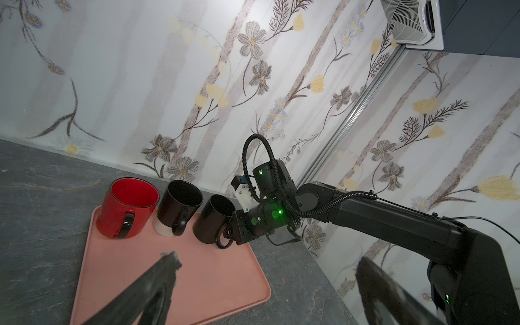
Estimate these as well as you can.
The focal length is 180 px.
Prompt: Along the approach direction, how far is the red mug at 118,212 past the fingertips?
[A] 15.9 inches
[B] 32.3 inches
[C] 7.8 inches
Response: C

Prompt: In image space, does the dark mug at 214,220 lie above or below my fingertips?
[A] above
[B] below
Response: A

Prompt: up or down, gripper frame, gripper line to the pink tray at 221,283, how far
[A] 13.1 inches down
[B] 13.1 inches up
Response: A

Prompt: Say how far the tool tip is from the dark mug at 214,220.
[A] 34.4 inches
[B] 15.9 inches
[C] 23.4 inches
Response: B

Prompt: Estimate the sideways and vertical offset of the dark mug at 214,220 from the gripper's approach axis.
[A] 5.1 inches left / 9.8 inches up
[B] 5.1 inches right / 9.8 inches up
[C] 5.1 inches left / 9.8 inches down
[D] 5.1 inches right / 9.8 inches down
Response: C

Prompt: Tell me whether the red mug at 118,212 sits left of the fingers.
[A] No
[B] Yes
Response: B

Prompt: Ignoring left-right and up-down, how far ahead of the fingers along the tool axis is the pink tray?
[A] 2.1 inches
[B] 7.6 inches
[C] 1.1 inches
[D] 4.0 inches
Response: B

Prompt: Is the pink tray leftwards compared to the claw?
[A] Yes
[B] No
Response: A

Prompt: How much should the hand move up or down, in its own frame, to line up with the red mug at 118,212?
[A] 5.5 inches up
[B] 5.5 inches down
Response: B

